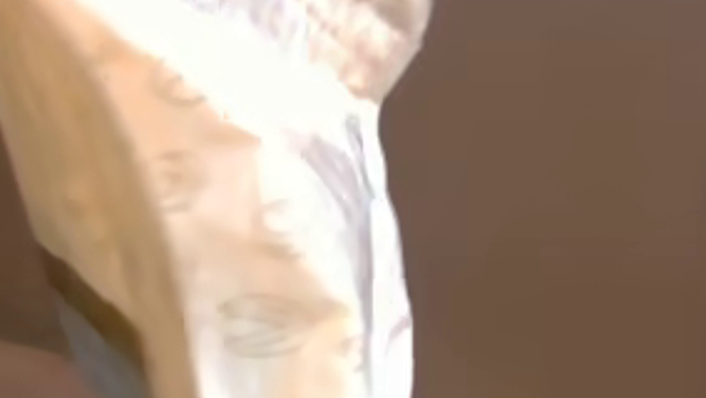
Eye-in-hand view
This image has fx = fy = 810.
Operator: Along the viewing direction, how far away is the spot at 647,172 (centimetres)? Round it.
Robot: 70 cm
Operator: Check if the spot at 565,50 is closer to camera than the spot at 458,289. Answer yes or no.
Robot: yes
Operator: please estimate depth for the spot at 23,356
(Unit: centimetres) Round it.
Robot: 69 cm
